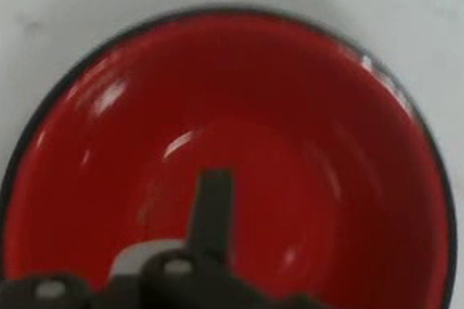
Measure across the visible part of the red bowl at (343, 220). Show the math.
Physical size ≈ 14.8 cm
Edge pixels: (28, 126), (451, 203)
Size in the image = √((451 - 28)² + (203 - 126)²) = 430 px
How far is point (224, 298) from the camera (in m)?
0.121
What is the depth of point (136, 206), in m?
0.381
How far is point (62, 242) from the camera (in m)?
0.353
